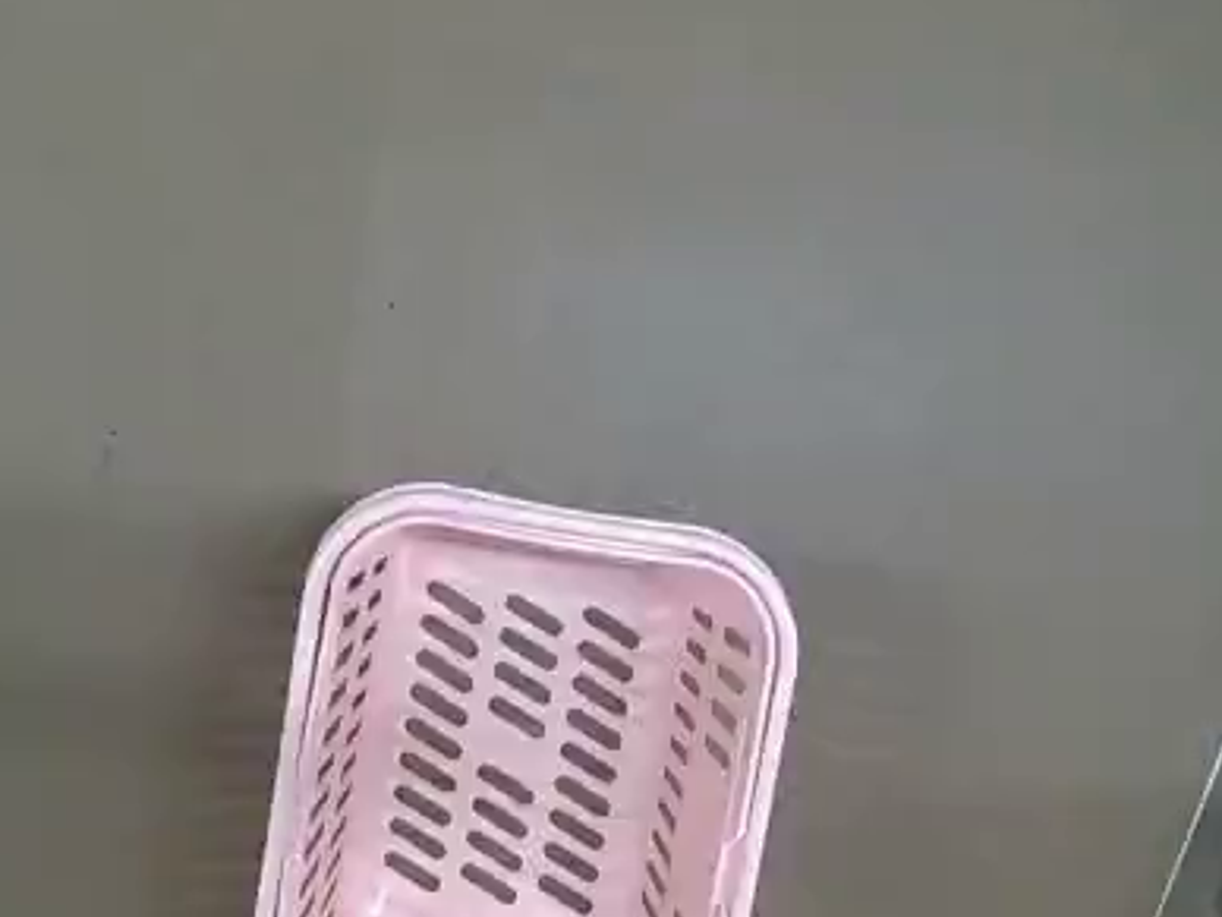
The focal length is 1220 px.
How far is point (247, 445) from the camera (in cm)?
62.5
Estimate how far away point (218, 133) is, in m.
0.612
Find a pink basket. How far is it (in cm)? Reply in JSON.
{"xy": [540, 697], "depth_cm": 64.4}
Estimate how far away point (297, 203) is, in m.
0.616
